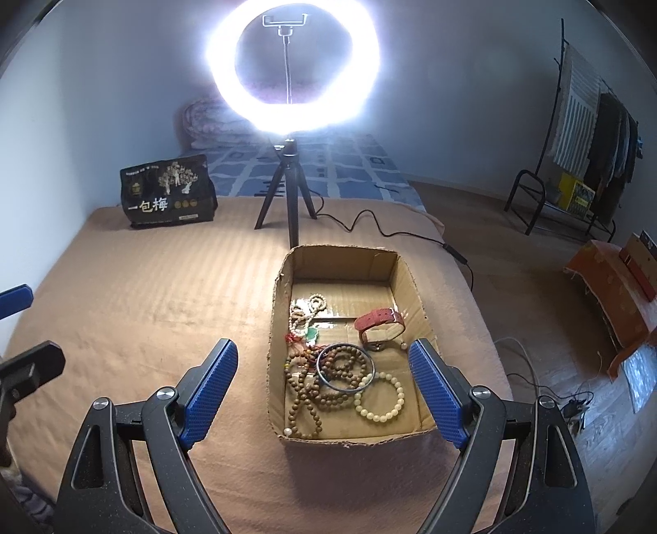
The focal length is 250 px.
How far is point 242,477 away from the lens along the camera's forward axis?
0.187 m

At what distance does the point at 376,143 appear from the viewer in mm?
1200

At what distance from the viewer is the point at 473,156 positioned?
4.916 ft

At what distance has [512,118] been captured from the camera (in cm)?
122.4

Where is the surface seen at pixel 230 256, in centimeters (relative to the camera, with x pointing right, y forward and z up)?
(-16.8, 43.8, 2.9)

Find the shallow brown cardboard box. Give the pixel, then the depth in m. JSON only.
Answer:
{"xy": [349, 283], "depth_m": 0.394}

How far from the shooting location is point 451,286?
418 mm

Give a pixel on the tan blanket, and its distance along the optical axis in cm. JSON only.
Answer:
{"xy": [164, 296], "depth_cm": 35.5}

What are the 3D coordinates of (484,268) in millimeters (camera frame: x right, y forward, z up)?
(745, 1001, 22)

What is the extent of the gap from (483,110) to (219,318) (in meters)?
1.989

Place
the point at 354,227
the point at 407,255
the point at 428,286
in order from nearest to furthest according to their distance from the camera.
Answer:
the point at 428,286, the point at 407,255, the point at 354,227

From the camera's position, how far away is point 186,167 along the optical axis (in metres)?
0.449

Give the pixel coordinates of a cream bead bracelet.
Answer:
[379,396]

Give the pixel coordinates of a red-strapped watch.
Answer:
[379, 326]

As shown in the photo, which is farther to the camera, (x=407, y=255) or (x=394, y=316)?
(x=407, y=255)

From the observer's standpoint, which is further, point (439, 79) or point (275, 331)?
point (439, 79)

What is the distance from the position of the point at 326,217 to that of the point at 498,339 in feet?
2.377

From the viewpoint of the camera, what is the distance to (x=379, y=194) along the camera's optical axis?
690mm

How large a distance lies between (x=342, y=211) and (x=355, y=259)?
0.766ft

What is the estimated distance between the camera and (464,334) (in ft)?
1.116

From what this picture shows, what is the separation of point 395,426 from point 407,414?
20 millimetres
